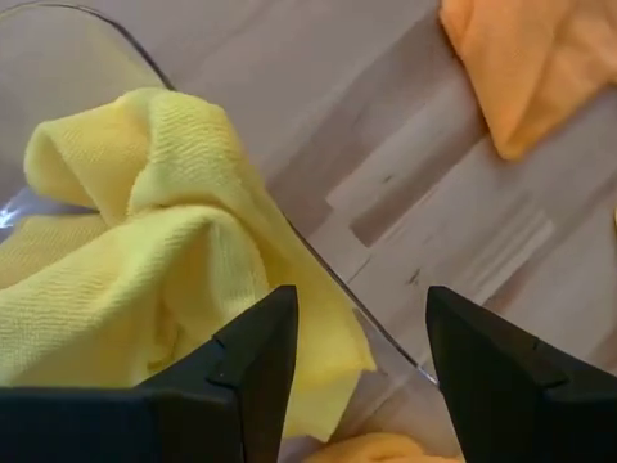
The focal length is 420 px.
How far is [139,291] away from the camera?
0.16 meters

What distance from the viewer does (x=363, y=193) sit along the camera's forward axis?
10.75 inches

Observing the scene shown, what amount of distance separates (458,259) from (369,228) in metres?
0.07

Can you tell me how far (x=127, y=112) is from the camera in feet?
0.63

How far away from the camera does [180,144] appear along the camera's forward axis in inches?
6.29

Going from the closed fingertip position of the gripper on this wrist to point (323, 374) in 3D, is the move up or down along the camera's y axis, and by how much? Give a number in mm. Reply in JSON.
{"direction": "down", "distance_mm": 49}

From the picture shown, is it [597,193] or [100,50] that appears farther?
[597,193]

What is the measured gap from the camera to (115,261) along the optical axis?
167 mm

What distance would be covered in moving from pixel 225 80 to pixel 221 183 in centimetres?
12.0

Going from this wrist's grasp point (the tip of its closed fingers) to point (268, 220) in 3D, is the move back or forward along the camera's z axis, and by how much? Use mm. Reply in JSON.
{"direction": "forward", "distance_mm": 61}

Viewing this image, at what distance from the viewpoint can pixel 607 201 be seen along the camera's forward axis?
0.985ft

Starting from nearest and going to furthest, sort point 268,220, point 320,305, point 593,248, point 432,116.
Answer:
1. point 268,220
2. point 320,305
3. point 432,116
4. point 593,248

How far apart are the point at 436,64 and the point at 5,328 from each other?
10.74 inches

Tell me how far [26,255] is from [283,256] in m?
0.13

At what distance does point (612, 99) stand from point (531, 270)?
14.0 centimetres

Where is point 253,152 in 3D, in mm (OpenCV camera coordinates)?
(-33, -49, 261)

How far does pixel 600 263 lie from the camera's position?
0.30 m

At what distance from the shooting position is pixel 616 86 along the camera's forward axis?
0.965 feet

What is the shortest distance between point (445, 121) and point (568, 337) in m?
0.19

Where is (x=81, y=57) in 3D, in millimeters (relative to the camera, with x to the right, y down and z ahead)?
(-129, -99, 242)

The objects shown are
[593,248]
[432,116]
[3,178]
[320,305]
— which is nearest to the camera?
[320,305]

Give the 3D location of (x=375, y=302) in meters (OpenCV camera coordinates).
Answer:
(0.046, 0.048, 0.280)

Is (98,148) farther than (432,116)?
No

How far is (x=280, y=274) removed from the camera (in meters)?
0.18

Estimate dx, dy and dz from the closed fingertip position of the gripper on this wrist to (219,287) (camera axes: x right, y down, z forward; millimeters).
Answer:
(-52, 3, 62)

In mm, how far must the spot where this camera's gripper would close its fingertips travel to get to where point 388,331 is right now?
185
